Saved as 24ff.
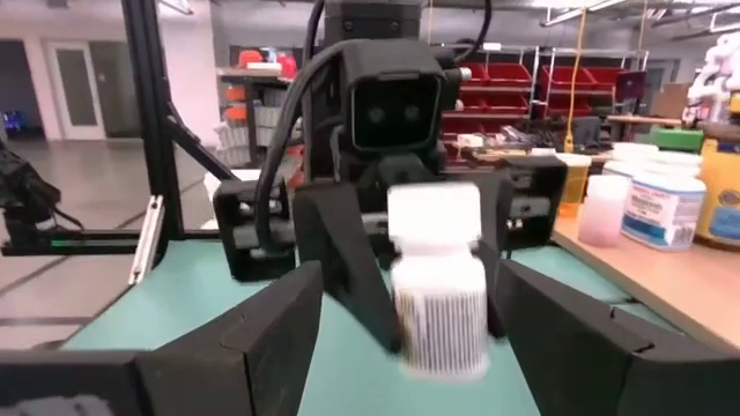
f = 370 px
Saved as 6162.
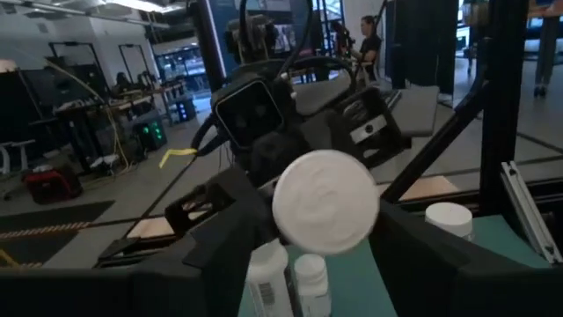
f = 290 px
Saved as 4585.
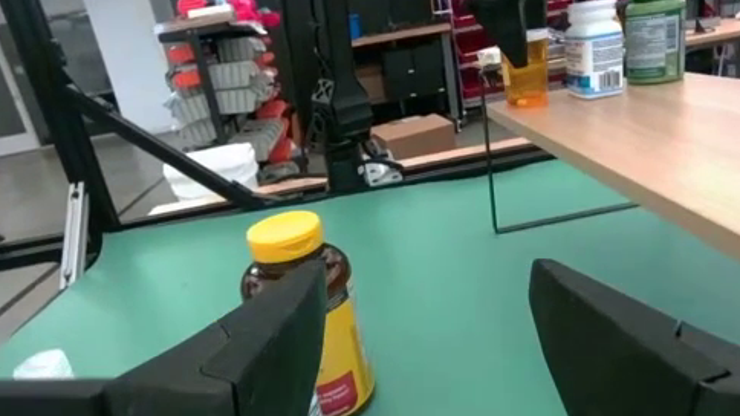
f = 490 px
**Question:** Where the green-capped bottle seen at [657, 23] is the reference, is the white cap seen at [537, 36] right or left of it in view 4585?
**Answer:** Left

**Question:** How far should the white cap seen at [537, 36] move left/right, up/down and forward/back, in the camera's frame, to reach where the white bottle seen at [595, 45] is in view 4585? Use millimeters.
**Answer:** 38 mm to the right, 18 mm down, 33 mm back

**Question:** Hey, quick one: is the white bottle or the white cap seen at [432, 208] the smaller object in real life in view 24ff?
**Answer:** The white cap

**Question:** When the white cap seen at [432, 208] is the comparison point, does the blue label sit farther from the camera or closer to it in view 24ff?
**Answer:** Farther

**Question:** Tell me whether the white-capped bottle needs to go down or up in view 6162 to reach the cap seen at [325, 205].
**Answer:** Up

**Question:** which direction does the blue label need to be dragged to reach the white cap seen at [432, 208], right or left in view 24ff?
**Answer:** Left

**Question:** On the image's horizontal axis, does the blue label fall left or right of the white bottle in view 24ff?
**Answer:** Right

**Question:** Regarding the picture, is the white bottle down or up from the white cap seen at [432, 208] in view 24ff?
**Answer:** Down

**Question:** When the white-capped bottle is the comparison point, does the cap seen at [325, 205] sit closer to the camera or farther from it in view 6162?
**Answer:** Closer

